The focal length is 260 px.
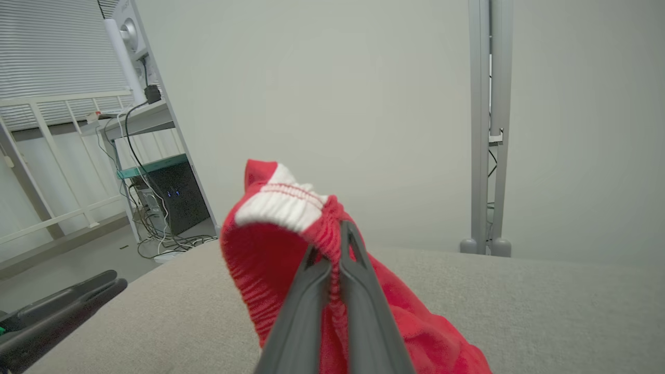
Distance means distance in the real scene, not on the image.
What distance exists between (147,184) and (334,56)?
4.176 ft

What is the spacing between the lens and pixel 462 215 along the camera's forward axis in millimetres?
632

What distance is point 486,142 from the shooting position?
22.08 inches

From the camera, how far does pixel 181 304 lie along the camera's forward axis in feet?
1.247

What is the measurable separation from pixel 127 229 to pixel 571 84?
2.447 m

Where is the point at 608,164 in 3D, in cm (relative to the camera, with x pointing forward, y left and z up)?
(47.0, -53.6, 4.3)

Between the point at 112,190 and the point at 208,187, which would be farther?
the point at 112,190

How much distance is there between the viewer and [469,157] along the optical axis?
1.906 feet

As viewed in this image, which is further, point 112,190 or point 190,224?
point 112,190

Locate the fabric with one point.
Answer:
[291,234]

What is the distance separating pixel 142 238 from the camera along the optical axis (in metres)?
1.571

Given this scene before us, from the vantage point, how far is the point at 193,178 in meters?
1.620

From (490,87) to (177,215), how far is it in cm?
161.0

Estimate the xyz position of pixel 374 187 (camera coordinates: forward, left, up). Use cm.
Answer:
(71.3, -12.3, -0.4)

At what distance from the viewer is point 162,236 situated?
4.877 feet

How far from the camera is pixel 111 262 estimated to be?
1.358 meters

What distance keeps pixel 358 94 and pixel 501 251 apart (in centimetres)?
52.2

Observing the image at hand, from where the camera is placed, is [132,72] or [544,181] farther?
[132,72]
